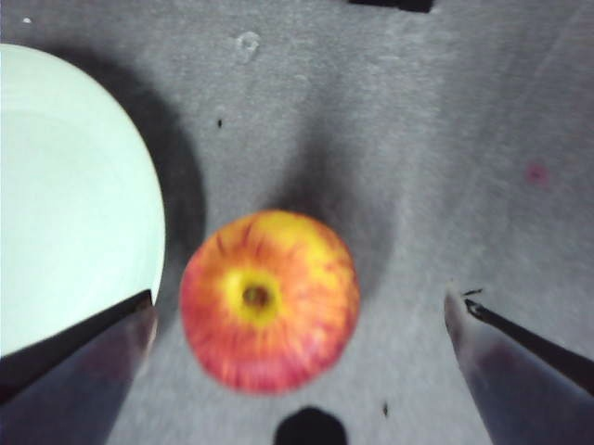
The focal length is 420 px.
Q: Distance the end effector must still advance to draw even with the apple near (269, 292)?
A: About 1.6 cm.
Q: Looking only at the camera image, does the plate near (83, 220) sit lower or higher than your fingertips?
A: Higher.
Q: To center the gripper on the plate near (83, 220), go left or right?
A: Left.
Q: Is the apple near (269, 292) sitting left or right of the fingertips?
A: Left.
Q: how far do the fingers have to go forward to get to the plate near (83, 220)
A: About 9.5 cm.
